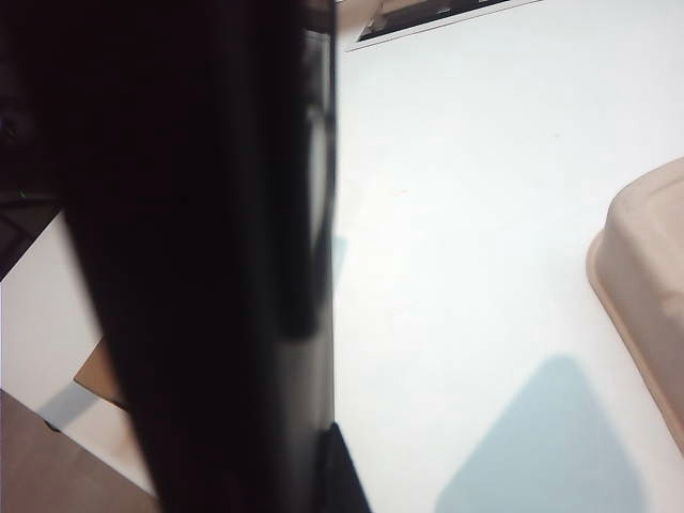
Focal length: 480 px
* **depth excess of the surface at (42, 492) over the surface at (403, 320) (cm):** 117.1
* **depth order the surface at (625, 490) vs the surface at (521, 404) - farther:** surface at (521, 404)
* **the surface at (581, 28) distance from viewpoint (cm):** 43.2
